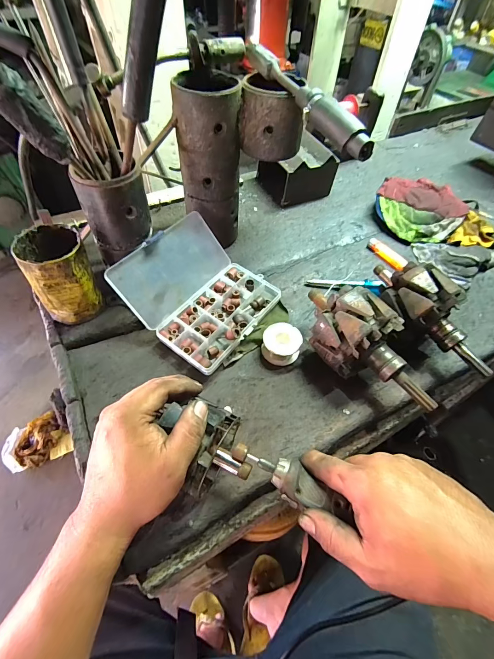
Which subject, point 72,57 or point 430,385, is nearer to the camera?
point 72,57

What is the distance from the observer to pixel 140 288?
0.43m

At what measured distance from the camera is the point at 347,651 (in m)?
0.42

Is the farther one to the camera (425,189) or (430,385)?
(425,189)

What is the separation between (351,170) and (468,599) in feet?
2.56

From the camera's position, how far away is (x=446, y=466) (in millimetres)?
1200

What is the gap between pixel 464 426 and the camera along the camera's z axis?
126.9 centimetres

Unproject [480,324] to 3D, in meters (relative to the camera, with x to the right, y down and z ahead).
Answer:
(0.367, -0.008, 0.492)

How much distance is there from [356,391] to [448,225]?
1.294ft

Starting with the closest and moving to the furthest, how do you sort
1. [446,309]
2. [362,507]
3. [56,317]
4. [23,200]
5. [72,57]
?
1. [362,507]
2. [72,57]
3. [446,309]
4. [56,317]
5. [23,200]

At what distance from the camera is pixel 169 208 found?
0.61m

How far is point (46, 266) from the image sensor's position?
36.1cm

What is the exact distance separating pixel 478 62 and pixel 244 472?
2031 mm

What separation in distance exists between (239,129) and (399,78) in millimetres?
744

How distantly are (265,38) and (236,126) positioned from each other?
52.4cm

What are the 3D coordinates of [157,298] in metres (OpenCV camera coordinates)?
(-0.127, -0.044, 0.446)

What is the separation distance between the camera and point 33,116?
0.26 m

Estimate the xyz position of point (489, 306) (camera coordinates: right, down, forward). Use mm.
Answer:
(402, -39, 519)

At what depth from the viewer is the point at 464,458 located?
1224mm

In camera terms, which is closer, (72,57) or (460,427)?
(72,57)

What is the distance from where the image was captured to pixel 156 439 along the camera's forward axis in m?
0.27

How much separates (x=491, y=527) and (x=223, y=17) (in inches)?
39.98

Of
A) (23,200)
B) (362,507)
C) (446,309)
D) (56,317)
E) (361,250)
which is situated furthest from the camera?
(23,200)
